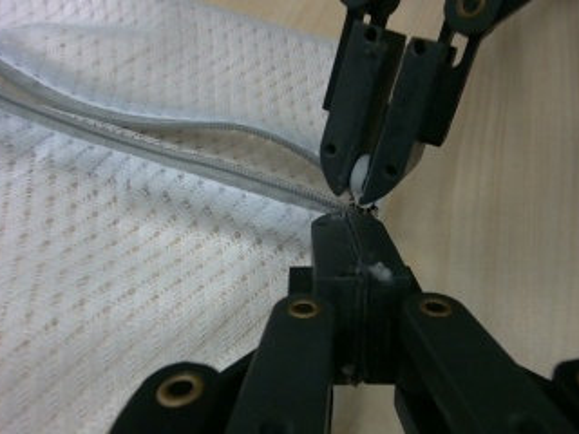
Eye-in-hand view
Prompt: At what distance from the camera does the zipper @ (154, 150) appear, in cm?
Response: 13.4 centimetres

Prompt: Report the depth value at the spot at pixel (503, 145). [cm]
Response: 15.2 centimetres

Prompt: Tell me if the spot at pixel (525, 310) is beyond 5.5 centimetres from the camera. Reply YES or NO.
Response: YES

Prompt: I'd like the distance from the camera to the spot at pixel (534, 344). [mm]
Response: 113 millimetres

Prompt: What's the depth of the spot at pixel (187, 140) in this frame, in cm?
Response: 14.2 centimetres

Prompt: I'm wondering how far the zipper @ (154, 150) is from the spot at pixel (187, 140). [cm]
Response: 1.3 centimetres

